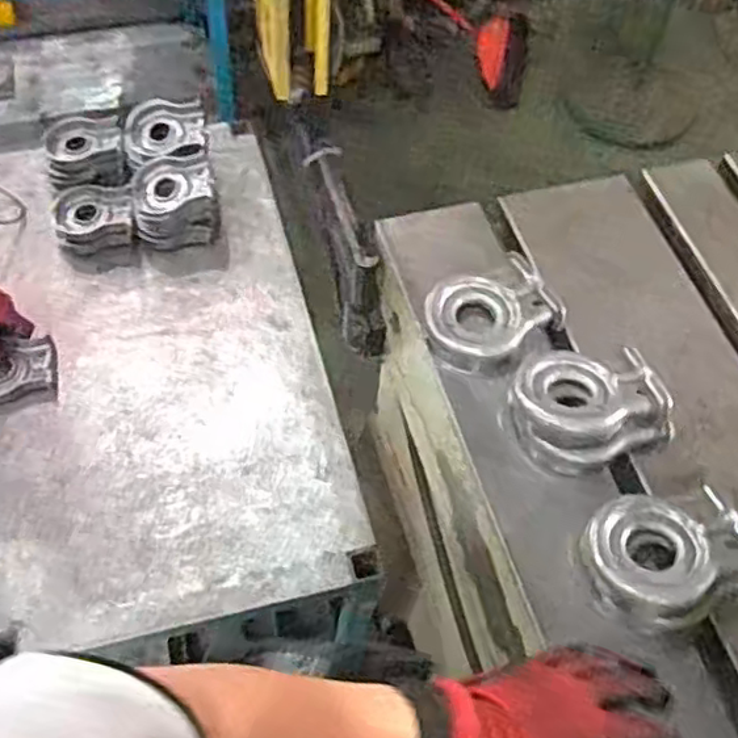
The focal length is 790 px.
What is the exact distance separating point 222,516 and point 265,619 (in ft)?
0.479

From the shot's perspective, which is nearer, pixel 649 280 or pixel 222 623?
pixel 649 280

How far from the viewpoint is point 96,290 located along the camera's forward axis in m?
1.240

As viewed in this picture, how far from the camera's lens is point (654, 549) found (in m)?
0.642

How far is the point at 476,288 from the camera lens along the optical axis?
76.4 cm

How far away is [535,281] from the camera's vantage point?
0.779 m

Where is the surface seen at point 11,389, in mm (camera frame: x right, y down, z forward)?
(-510, 31, 1105)

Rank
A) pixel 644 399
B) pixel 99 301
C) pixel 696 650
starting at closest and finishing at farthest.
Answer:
pixel 696 650, pixel 644 399, pixel 99 301

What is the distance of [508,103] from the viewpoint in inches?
110.14

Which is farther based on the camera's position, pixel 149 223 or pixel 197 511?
pixel 149 223

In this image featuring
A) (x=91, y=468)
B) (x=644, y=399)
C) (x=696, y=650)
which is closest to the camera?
(x=696, y=650)

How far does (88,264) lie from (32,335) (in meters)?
0.176

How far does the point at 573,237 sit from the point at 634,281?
8.3cm

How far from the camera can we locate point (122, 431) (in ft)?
3.594

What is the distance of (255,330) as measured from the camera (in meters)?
1.215

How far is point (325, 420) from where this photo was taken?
3.693 ft

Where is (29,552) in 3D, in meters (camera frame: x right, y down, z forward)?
(-0.436, 0.237, 0.985)

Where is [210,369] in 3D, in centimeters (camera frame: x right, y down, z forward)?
(-23.7, 0.4, 116.5)

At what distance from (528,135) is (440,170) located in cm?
32.0

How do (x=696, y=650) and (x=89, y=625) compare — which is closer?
(x=696, y=650)

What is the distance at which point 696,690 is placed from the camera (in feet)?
1.986

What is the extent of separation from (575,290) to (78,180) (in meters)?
0.860

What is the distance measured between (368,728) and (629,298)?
1.749ft
